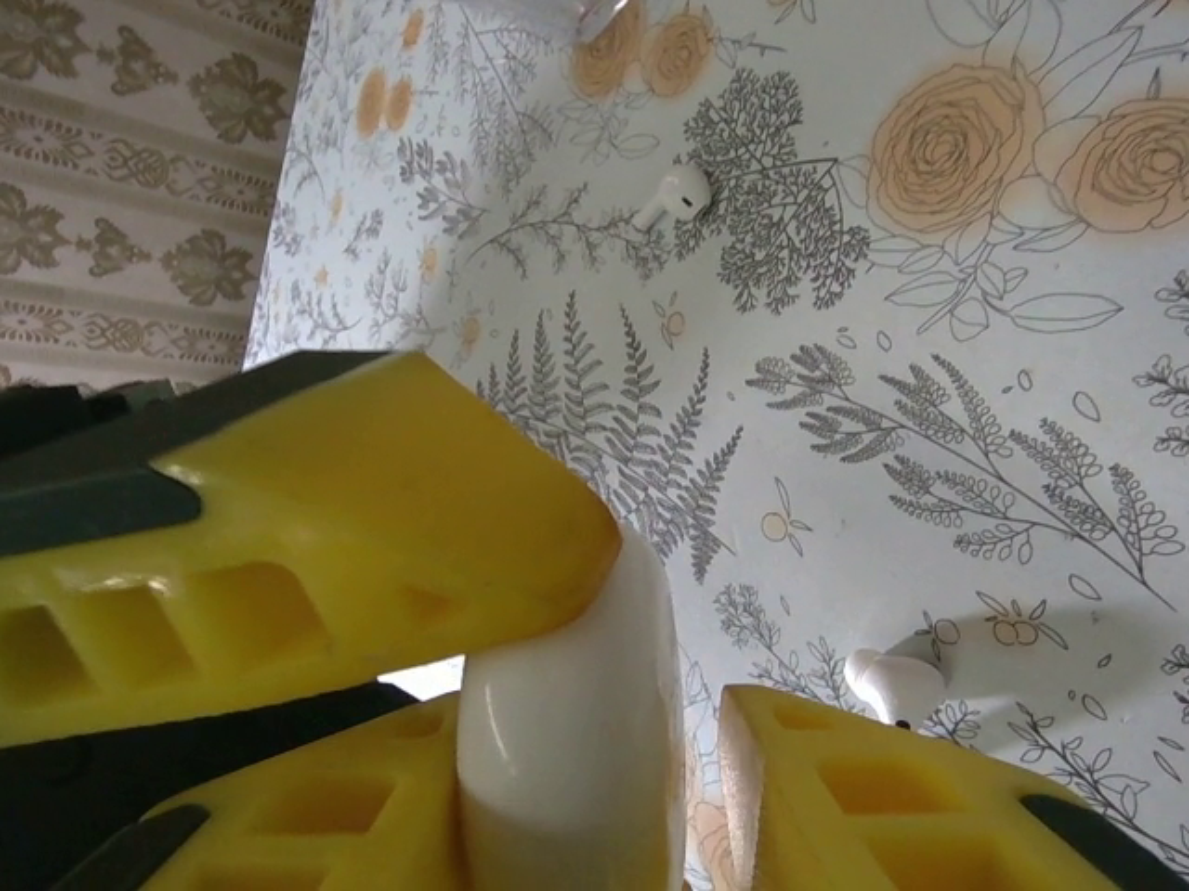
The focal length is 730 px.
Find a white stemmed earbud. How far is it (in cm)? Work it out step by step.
Pixel: (901, 687)
Edge pixels: (845, 679), (942, 699)
Size in the image = √((942 - 845)² + (699 - 679)²) = 99 px
Actual size ≈ 2.1 cm
Distance = focal length · actual size / size in the image = 730 · 2.1 / 99 = 15.5 cm
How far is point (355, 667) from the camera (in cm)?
6.7
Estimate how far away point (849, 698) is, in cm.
18.3
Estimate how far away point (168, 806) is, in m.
0.064
